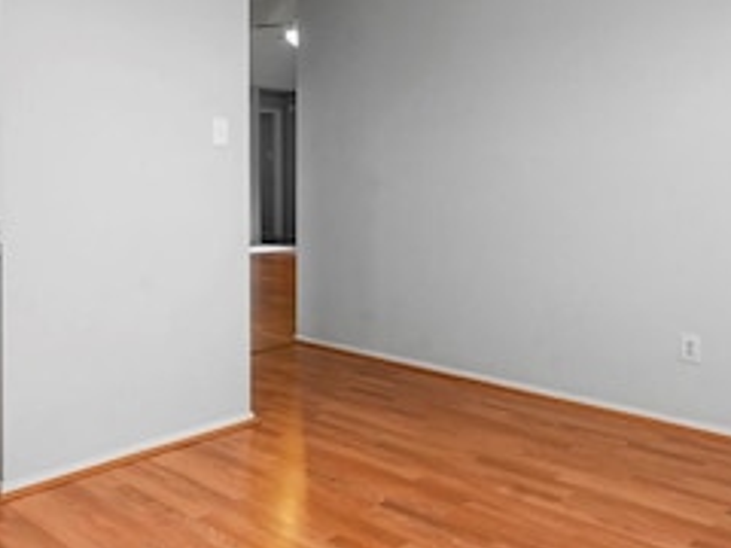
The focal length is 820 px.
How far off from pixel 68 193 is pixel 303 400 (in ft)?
5.82

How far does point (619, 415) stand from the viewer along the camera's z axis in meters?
4.17

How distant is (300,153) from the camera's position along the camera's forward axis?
569cm

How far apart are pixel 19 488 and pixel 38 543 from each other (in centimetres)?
44

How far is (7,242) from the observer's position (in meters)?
3.00

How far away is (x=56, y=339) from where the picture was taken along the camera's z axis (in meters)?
3.18

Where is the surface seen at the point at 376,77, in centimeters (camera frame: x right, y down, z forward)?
(6, -128, 510)

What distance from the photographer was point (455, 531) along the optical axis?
2.87m

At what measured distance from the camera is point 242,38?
371 cm

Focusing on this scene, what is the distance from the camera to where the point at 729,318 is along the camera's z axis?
379 cm

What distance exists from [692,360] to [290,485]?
198cm

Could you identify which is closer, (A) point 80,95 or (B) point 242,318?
(A) point 80,95

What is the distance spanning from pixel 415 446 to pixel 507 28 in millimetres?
2279

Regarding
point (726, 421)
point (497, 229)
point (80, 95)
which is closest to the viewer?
point (80, 95)

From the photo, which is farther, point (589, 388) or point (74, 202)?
point (589, 388)

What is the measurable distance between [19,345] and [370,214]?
2657mm

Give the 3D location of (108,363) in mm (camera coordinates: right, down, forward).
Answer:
(-1061, 349, 3360)

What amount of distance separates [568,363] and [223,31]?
243cm

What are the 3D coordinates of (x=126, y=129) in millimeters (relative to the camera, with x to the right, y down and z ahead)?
(-1005, -615, 3312)

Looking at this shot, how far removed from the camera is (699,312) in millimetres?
3884

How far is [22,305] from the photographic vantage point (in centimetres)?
307

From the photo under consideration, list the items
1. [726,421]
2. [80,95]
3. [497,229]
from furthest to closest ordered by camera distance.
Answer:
[497,229], [726,421], [80,95]
